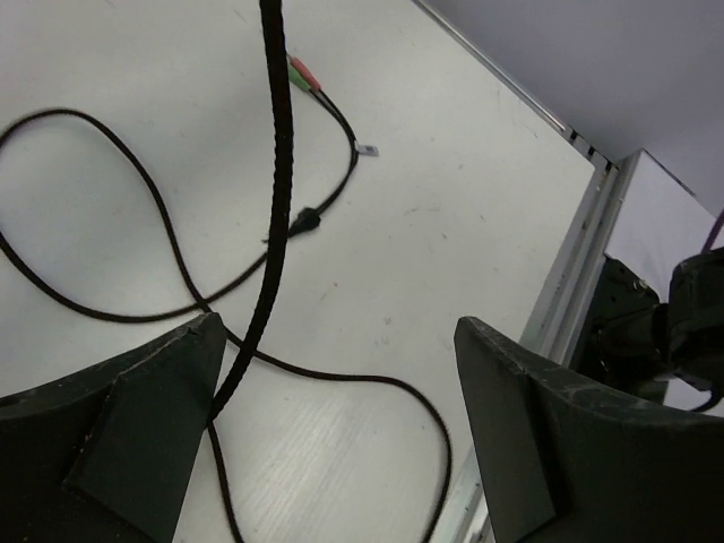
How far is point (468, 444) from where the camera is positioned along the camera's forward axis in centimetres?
32.9

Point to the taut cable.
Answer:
(278, 192)

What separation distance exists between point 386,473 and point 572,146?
45.6cm

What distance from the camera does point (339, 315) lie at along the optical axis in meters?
0.326

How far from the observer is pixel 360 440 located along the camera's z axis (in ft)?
0.982

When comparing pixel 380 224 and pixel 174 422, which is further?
pixel 380 224

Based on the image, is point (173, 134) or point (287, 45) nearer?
point (173, 134)

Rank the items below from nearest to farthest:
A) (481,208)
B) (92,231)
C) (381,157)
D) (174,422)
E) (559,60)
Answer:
1. (174,422)
2. (92,231)
3. (381,157)
4. (481,208)
5. (559,60)

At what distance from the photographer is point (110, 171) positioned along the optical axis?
0.975 feet

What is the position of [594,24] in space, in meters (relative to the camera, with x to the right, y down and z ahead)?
(0.262, -0.274, 0.478)

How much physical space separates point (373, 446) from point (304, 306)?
0.107 metres

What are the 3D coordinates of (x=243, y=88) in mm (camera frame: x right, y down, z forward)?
(-90, -154, 363)

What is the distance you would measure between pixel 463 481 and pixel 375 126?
0.303 metres

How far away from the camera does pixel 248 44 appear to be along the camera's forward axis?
1.249 feet

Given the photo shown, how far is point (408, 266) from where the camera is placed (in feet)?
1.196

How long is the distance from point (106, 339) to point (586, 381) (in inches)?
10.24

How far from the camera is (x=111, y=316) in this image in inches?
10.45

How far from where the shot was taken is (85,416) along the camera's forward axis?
0.076m
